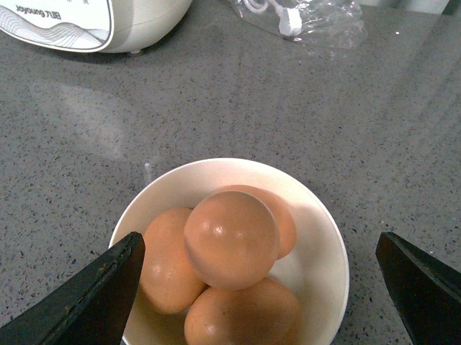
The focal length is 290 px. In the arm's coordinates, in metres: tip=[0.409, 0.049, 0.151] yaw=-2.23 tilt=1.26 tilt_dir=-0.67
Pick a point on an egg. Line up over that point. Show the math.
Egg: pixel (231, 239)
Where the gripper would land: (250, 257)
Gap right in the image ≈ -0.007 m
Gap up in the image ≈ 0.004 m
Image right, in the arm's axes = (cos(yaw), sin(yaw)) = (cos(-2.23), sin(-2.23)) = (-0.612, -0.790)
Image up, in the arm's axes = (-sin(yaw), cos(yaw)) = (0.790, -0.612)
Move = gap right * image right + gap up * image up = -0.007 * (-0.612, -0.790) + 0.004 * (0.790, -0.612) = (0.007, 0.003) m
Goal = tip + move = (0.409, 0.049) + (0.007, 0.003) = (0.416, 0.052) m
Distance to move = sqrt(0.007^2 + 0.003^2) = 0.008 m
Lined up before moving (within 0.02 m)? 0.008 < 0.02, so yes
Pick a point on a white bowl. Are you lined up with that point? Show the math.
White bowl: pixel (323, 236)
Where the gripper would land: (250, 257)
Gap right in the image ≈ 0.044 m
Gap up in the image ≈ 0.030 m
Image right, in the arm's axes = (cos(yaw), sin(yaw)) = (cos(-2.23), sin(-2.23)) = (-0.612, -0.790)
Image up, in the arm's axes = (-sin(yaw), cos(yaw)) = (0.790, -0.612)
Move = gap right * image right + gap up * image up = 0.044 * (-0.612, -0.790) + 0.030 * (0.790, -0.612) = (-0.003, -0.053) m
Goal = tip + move = (0.409, 0.049) + (-0.003, -0.053) = (0.406, -0.004) m
Distance to move = sqrt((-0.003)^2 + (-0.053)^2) = 0.053 m
Lined up (within 0.02 m)? 0.053 >= 0.02, so no
